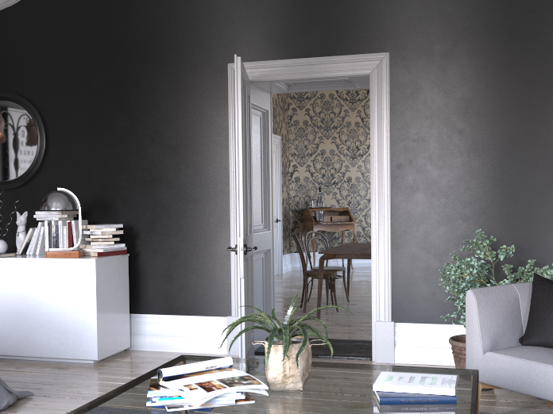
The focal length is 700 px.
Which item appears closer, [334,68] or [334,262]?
[334,68]

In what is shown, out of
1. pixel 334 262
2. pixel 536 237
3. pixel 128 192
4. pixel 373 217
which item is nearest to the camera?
pixel 536 237

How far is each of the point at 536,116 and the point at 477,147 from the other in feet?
1.61

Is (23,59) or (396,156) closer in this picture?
(396,156)

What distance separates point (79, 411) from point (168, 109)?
405 cm

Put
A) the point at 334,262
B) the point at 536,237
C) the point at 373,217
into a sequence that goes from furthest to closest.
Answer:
1. the point at 334,262
2. the point at 373,217
3. the point at 536,237

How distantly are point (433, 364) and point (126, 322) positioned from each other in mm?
2685

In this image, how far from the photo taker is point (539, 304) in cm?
408

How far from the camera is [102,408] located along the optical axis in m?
2.63

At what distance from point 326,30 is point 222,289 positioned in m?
2.38

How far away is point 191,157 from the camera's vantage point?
624 cm

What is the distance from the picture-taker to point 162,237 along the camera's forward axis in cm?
633

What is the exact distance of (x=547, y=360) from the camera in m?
3.74

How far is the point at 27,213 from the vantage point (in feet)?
21.0

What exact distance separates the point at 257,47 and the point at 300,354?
3798 millimetres

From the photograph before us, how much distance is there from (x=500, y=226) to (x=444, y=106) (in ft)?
3.43

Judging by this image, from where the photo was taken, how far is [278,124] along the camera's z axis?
13005mm

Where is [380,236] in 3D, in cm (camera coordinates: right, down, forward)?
(85, 25, 576)

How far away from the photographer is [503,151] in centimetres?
549

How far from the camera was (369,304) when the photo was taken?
29.5ft

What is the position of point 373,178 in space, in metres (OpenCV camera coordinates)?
(0.79, -0.23, 5.78)

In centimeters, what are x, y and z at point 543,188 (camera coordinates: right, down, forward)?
(206, -14, 540)

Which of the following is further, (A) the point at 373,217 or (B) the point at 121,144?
(B) the point at 121,144
